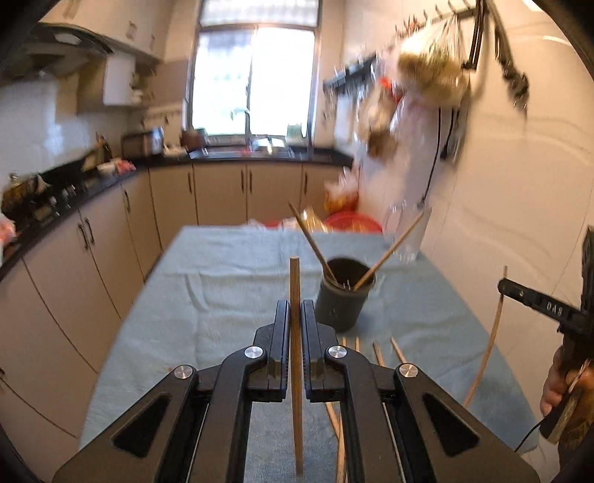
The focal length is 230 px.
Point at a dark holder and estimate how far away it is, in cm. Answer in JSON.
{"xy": [339, 305], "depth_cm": 32.1}
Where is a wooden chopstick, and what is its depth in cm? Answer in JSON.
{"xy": [329, 272], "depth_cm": 32.6}
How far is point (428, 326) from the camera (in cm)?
36.5
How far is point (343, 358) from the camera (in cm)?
6.9
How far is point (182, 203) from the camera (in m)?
1.477
